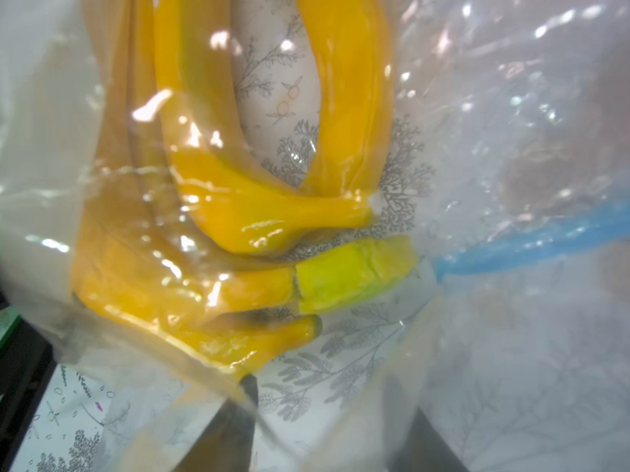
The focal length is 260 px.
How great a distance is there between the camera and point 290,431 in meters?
0.133

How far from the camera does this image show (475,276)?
106 millimetres

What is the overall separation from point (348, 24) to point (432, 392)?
0.144m

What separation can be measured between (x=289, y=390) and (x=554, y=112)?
15.8cm

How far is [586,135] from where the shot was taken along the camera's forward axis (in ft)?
0.311

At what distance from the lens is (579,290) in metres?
0.095

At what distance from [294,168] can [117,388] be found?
0.183 metres

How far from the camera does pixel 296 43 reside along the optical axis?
5.13 inches

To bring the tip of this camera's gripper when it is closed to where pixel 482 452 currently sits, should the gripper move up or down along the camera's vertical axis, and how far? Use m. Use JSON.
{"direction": "down", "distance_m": 0.028}

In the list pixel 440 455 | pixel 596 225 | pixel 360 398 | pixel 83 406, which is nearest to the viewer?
pixel 440 455

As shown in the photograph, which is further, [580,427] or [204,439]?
[580,427]

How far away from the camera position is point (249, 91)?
13.9 centimetres

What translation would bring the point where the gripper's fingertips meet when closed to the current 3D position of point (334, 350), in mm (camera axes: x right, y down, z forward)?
(9, 0, 31)

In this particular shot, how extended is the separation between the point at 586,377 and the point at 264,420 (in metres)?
0.138

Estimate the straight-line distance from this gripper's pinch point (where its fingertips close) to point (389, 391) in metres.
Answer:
0.026

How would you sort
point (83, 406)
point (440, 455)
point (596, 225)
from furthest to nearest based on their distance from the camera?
point (83, 406), point (596, 225), point (440, 455)

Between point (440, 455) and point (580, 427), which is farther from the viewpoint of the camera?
point (580, 427)

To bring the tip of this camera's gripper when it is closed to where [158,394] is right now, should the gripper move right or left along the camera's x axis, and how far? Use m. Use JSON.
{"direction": "left", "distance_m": 0.098}

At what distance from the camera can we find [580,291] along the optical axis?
0.312ft

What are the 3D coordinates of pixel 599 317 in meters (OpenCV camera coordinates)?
(0.100, 0.027, 0.093)

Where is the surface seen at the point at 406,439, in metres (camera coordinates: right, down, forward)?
(0.024, 0.050, 0.069)

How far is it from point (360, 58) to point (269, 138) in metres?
0.054

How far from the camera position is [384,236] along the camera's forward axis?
4.67 inches

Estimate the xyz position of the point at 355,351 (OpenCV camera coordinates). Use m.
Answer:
(0.019, 0.050, 0.123)

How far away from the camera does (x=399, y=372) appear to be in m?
0.116

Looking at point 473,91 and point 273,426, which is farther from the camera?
point 273,426

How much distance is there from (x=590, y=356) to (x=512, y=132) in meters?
0.081
